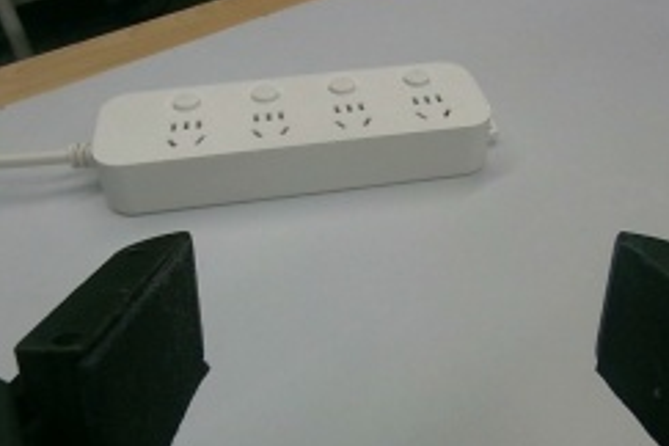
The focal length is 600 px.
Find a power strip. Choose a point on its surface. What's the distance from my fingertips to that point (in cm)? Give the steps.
Where the fingertips would meet: pixel (387, 271), depth ≈ 10.8 cm
Power strip: pixel (216, 144), depth ≈ 29.7 cm
Forward = object depth − fingertip depth = 29.7 − 10.8 = 18.9 cm
Right of the fingertips ≈ -7.7 cm
Down from the fingertips ≈ -7.2 cm
Straight-line distance = √(forward² + right² + down²) = √(18.9² + (-7.7)² + (-7.2)²) = 21.6 cm
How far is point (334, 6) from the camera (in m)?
0.471
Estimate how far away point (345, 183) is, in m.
0.317
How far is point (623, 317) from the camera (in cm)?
10.2
